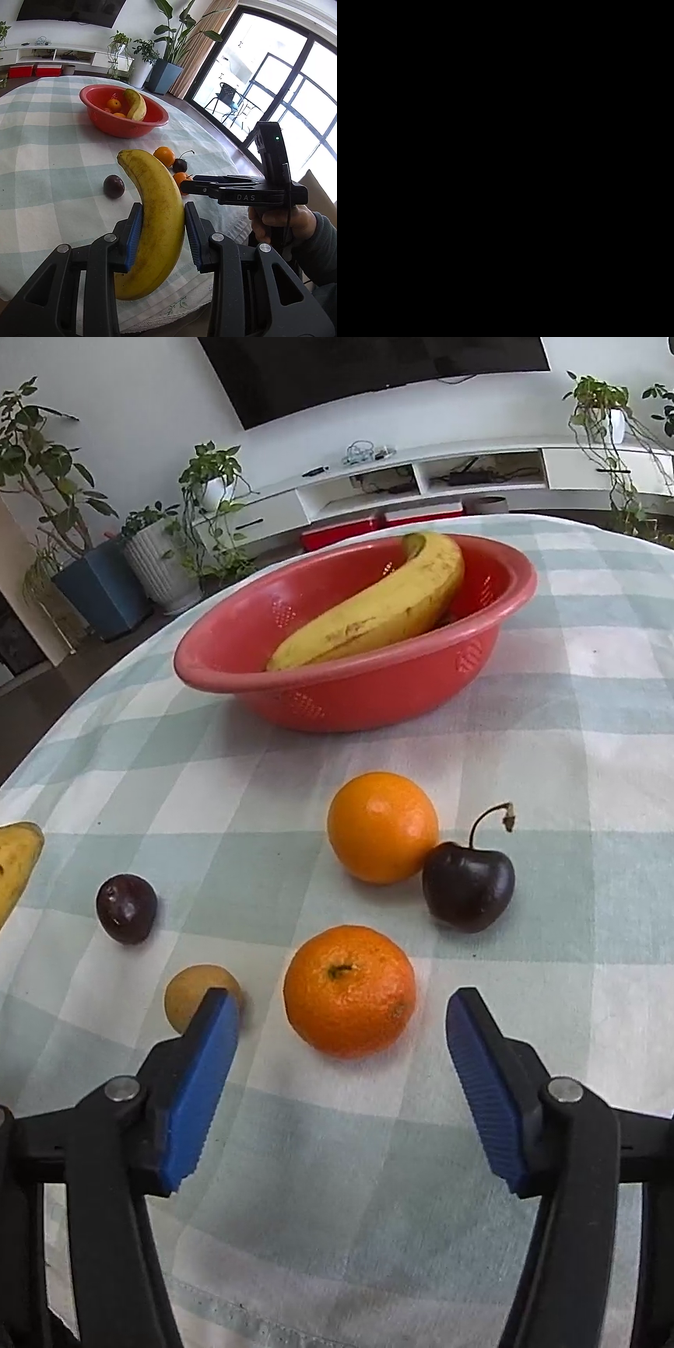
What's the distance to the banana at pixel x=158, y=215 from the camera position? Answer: Around 4.2 inches
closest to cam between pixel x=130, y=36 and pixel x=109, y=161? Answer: Pixel x=109, y=161
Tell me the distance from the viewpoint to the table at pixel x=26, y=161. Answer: Around 6.2 inches
